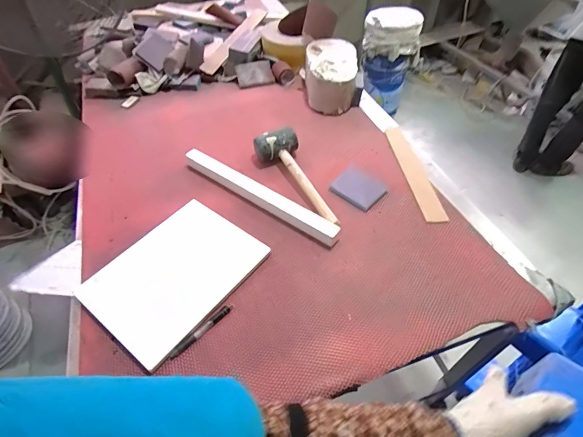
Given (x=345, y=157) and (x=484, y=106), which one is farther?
(x=484, y=106)

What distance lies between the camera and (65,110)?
5.537 ft

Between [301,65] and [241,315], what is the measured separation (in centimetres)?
90.7

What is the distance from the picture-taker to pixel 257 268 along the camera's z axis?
742 millimetres

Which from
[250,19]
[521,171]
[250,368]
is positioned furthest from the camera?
[521,171]

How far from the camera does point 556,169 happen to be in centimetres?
175.0

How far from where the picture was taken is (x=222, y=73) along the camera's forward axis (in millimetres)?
1232

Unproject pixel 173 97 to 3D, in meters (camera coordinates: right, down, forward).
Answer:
(-0.399, -0.412, 1.195)

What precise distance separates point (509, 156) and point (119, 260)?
2.01 m

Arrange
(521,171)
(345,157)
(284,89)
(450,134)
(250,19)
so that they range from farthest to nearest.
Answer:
(450,134)
(521,171)
(250,19)
(284,89)
(345,157)

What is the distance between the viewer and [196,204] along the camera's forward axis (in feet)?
2.69

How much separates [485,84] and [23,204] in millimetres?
2669

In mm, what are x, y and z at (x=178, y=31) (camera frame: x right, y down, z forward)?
(-417, -690, 1304)

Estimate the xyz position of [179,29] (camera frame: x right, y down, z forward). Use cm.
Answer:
(-41.5, -69.9, 130.9)

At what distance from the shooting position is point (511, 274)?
0.73 metres

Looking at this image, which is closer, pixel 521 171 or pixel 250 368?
pixel 250 368

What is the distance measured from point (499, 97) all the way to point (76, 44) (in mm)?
2289

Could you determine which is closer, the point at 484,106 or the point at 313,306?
the point at 313,306

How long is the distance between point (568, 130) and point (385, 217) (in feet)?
4.48

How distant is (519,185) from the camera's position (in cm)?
182.4

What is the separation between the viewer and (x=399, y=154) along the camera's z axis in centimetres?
97.7

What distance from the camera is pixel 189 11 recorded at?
142.2 cm

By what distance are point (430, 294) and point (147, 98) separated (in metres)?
1.05
